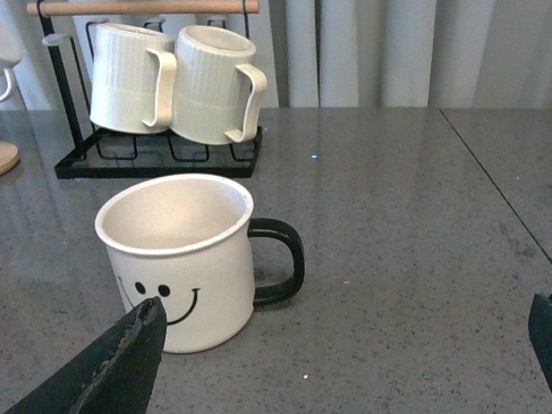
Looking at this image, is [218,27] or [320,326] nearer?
[320,326]

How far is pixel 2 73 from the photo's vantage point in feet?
1.608

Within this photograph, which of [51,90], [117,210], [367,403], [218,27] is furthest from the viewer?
[51,90]

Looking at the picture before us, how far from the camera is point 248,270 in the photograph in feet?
0.963

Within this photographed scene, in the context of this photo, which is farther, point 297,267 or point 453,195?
point 453,195

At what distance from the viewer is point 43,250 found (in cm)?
39.7

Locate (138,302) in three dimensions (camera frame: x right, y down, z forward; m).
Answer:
(-0.080, 0.056, 0.268)

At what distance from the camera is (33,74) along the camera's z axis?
2.311 feet

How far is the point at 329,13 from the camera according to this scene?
2.048 feet

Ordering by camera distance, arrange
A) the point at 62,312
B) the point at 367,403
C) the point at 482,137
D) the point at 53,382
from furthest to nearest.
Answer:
the point at 482,137 > the point at 62,312 > the point at 367,403 > the point at 53,382

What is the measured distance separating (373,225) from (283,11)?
386 mm

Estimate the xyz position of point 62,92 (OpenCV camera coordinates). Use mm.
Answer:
(-238, -128, 512)

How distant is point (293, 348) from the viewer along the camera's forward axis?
0.292 meters

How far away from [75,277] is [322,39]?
472 mm

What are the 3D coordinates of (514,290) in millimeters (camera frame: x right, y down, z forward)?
(178, 63, 327)

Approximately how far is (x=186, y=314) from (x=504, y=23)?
62.1 cm

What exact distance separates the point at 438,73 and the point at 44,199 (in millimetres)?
563

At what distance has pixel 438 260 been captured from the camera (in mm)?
361

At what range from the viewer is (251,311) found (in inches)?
12.41

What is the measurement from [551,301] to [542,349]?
0.011 metres

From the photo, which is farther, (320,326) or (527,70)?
(527,70)

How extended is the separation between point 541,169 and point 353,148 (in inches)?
8.54

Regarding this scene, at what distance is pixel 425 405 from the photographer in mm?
251
